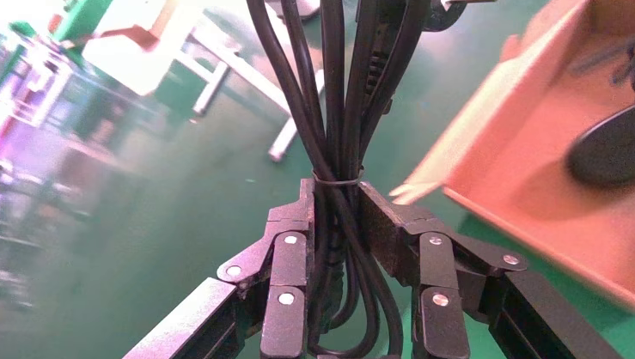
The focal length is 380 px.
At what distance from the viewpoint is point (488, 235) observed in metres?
0.372

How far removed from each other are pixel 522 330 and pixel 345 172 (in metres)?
0.076

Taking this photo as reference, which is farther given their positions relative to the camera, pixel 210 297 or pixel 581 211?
pixel 581 211

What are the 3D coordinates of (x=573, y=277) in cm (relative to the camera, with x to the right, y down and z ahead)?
(22.1, 8.5, 32.0)

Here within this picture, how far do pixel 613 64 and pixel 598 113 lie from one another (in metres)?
0.053

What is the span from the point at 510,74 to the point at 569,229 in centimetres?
16.2

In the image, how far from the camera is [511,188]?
1.234 ft

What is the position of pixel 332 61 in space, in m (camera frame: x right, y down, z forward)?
(0.005, -0.041, 0.131)

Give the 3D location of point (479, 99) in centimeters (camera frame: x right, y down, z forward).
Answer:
(17.7, -8.8, 41.0)

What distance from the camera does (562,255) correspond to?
0.311m

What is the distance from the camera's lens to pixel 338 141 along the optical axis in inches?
5.47

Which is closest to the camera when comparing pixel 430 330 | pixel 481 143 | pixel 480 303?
pixel 430 330

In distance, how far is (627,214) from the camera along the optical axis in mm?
314

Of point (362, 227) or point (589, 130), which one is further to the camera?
point (589, 130)

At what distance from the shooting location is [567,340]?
0.079 meters

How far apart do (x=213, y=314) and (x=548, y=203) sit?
35.9 centimetres

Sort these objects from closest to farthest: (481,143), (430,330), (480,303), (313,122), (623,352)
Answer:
(430,330) → (480,303) → (313,122) → (623,352) → (481,143)

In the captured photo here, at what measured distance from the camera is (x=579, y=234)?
0.328 metres

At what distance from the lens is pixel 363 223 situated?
0.481ft

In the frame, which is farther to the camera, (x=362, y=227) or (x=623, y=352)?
(x=623, y=352)

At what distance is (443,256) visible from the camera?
0.338 ft

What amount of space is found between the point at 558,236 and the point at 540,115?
12.7 cm
